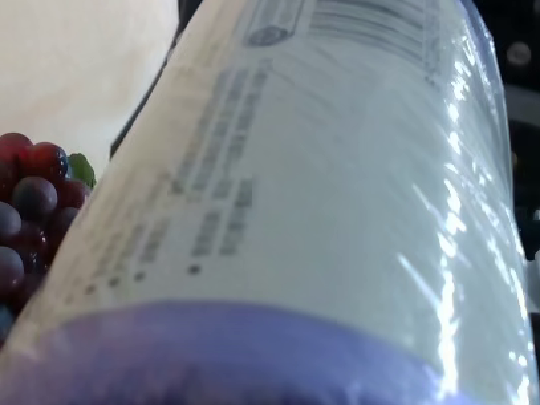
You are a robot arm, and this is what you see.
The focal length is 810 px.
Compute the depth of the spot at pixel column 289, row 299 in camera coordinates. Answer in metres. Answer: 0.070 m
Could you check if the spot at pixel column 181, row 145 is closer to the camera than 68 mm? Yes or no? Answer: no
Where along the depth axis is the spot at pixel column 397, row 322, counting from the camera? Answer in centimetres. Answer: 7.2 cm
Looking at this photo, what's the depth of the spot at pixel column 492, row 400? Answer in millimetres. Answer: 72 mm
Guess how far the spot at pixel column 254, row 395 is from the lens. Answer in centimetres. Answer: 6.5 cm
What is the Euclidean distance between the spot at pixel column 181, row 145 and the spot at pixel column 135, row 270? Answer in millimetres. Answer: 21 mm
